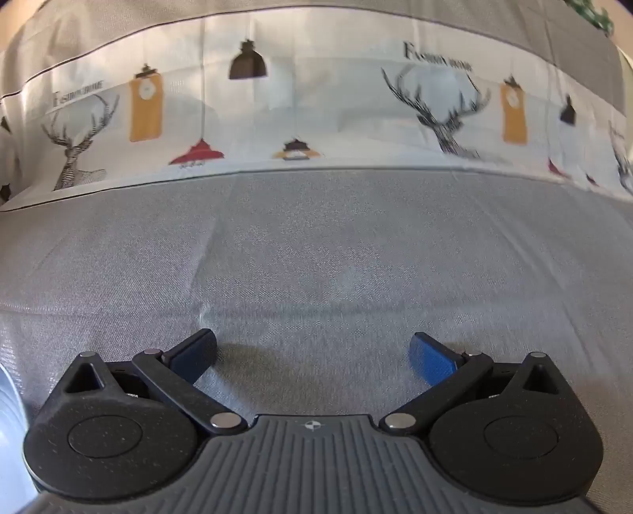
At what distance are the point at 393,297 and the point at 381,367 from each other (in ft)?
0.148

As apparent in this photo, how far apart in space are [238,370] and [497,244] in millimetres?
194

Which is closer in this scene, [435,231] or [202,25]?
[435,231]

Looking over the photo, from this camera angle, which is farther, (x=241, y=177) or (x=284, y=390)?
(x=241, y=177)

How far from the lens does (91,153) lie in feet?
1.045

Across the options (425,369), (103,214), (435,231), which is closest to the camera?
(425,369)

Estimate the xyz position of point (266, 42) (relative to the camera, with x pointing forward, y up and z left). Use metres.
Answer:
(0.290, 0.278, 0.059)

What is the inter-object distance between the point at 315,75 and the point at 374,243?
0.254 m

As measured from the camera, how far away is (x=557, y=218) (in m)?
0.219

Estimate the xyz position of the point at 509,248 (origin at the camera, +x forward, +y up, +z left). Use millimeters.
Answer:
(188, 13, -147)

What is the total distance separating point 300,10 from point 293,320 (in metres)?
0.373

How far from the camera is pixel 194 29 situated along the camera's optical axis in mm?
269

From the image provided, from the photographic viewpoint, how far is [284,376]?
12.7 cm

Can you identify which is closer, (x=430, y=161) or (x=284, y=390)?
(x=284, y=390)

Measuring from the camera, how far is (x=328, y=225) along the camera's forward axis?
21.2 cm

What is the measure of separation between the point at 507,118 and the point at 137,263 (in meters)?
0.504

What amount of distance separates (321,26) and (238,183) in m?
0.238

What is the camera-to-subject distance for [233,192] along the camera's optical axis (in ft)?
0.857

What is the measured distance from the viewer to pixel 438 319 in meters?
0.147

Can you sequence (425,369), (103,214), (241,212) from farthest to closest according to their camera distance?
(103,214) > (241,212) > (425,369)

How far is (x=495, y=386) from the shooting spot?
71 millimetres

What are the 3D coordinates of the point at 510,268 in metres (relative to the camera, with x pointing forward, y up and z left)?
(0.172, -0.002, -0.135)

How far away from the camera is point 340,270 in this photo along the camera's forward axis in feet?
0.583
